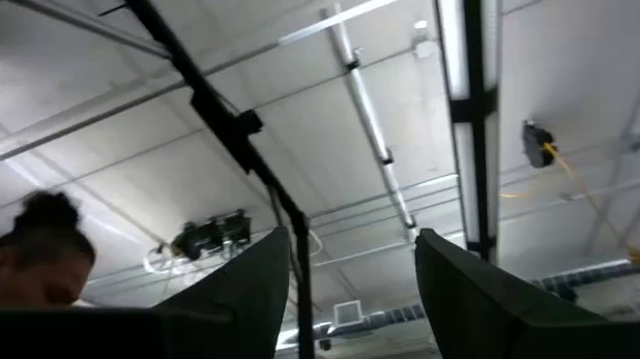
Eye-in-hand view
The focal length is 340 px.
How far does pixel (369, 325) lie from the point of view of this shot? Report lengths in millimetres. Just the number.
4267
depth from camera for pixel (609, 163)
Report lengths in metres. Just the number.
2.389
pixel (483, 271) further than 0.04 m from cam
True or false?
True
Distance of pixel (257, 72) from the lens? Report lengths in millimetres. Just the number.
1746
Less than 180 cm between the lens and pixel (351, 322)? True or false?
False
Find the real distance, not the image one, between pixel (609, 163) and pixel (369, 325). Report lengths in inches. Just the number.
121.9
